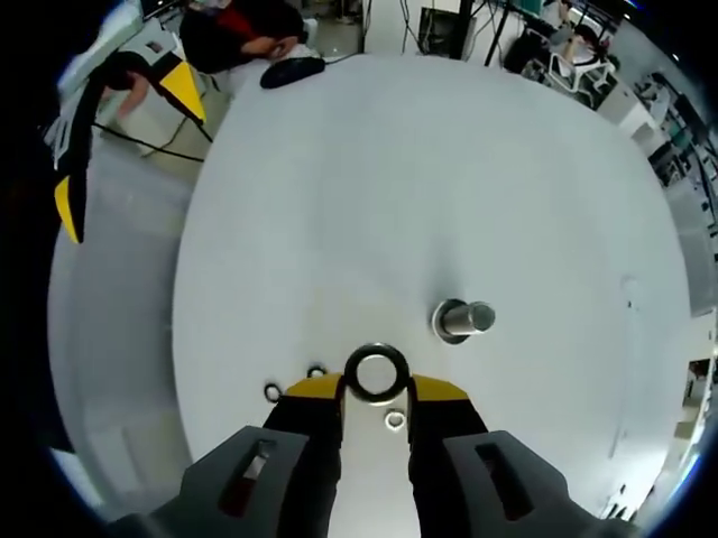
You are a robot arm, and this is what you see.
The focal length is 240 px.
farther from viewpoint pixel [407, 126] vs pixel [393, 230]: Pixel [407, 126].
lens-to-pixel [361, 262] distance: 200mm.
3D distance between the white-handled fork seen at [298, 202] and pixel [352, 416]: No white-handled fork visible.
